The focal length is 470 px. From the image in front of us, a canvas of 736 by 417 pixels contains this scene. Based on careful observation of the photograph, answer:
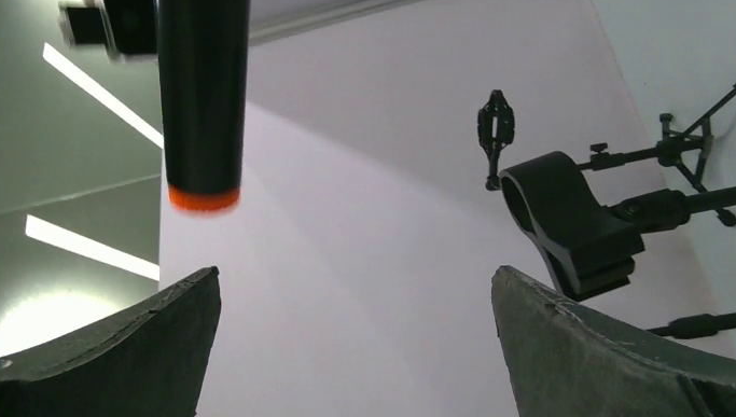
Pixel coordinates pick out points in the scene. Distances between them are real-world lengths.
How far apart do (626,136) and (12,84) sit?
1.426 m

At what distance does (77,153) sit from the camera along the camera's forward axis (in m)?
1.061

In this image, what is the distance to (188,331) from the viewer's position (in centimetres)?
12.0

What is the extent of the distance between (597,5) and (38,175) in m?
1.250

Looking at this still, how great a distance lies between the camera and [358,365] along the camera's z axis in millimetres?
780

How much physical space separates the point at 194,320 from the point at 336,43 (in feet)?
3.230

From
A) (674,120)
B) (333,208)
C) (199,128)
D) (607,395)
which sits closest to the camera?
(607,395)

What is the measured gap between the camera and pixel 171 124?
19.1 centimetres

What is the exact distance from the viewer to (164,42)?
17.5 centimetres

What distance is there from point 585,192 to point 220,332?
73.4 centimetres

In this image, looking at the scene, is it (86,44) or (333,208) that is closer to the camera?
(86,44)

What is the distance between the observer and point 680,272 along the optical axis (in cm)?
73.7

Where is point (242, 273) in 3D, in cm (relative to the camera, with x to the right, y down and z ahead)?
(-23.9, 12.4, 87.8)

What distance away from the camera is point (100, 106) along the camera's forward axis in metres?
1.092

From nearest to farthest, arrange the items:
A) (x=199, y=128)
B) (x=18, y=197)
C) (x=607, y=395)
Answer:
(x=607, y=395) < (x=199, y=128) < (x=18, y=197)

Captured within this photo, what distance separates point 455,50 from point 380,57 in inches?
6.09

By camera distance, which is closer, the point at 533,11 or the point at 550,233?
the point at 550,233

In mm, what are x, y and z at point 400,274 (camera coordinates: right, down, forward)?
(57, 117, 821)

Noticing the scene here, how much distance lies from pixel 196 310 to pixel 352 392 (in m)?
0.699

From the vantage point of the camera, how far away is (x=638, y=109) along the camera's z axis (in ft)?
2.650

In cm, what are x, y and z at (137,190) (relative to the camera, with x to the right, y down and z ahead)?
(-50.0, -3.9, 99.4)

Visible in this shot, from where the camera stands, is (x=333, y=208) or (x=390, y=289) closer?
(x=390, y=289)

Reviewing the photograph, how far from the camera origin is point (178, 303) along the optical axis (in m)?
0.114
